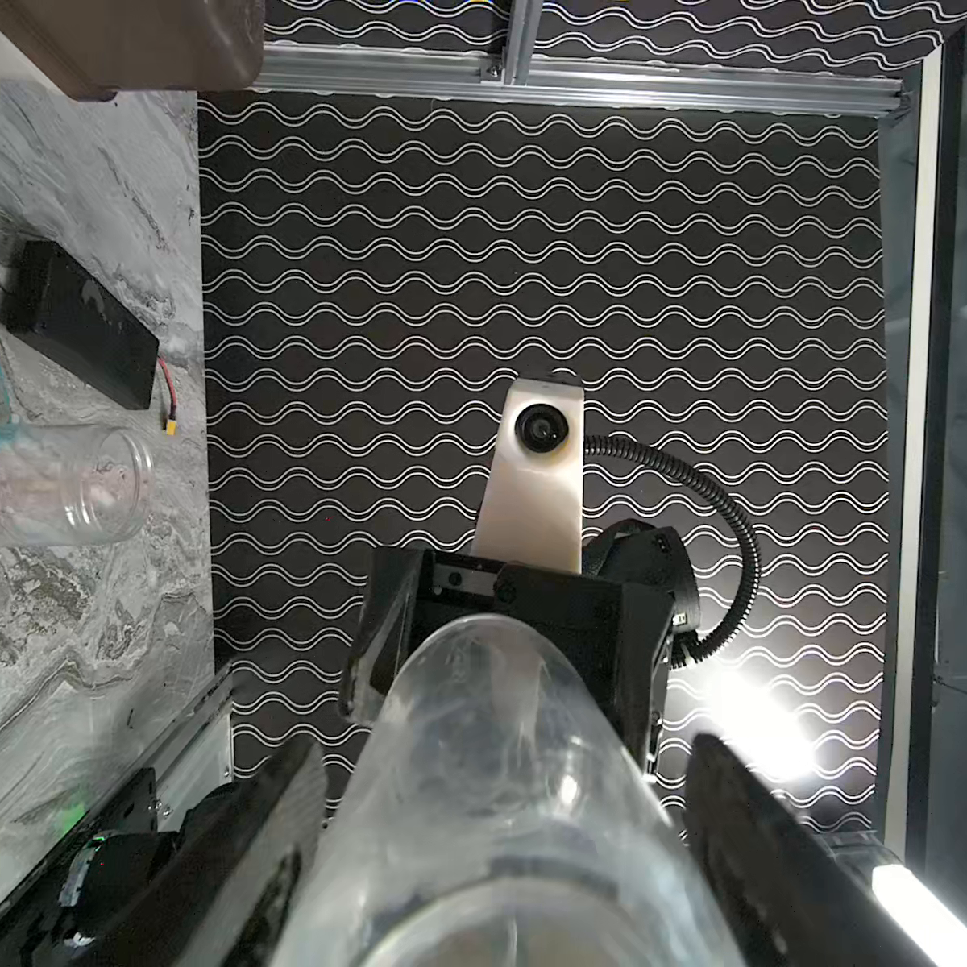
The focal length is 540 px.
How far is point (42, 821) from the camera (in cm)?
40.9
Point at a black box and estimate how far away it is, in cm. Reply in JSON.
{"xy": [62, 313], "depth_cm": 39.0}
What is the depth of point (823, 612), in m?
0.786
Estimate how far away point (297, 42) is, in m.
0.679
